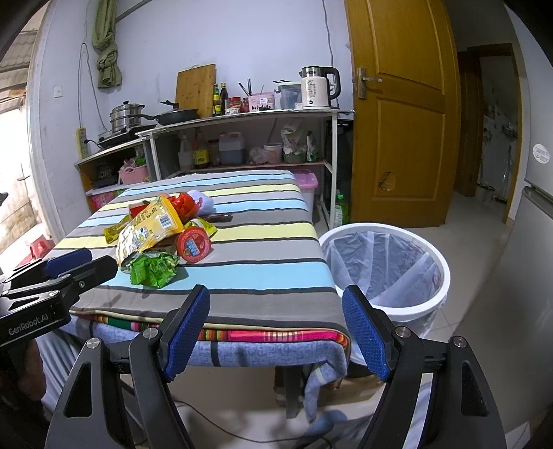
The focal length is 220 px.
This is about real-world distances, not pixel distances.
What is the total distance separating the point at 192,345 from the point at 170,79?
179.6 cm

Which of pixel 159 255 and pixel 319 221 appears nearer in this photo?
pixel 159 255

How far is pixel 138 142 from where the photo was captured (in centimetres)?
98.6

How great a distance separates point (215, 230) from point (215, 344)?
0.656 ft

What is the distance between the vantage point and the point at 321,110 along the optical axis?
92.2cm

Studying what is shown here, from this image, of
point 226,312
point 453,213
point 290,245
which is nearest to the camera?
point 226,312

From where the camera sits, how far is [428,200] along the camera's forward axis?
1212mm

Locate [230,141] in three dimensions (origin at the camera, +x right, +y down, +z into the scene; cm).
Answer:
(-29.1, -53.5, 129.8)

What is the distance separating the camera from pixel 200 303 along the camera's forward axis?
9.7 centimetres

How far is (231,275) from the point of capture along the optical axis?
239mm

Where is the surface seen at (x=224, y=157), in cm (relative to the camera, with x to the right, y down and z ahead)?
(-34.0, -44.0, 135.0)

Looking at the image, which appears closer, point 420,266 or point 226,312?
point 226,312

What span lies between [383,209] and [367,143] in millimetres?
430

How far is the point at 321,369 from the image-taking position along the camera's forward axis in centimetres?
17.5

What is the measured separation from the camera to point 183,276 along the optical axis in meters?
0.239

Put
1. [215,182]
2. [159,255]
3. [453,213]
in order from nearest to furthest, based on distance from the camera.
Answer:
[159,255], [215,182], [453,213]

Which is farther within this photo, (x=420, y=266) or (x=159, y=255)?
(x=420, y=266)

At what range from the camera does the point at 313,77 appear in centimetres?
86.1

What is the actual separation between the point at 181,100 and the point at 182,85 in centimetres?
12.9

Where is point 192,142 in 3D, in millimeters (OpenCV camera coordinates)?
(-562, -551, 1306)

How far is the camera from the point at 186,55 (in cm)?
114.8

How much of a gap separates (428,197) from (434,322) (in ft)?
2.947

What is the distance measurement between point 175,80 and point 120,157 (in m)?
0.694
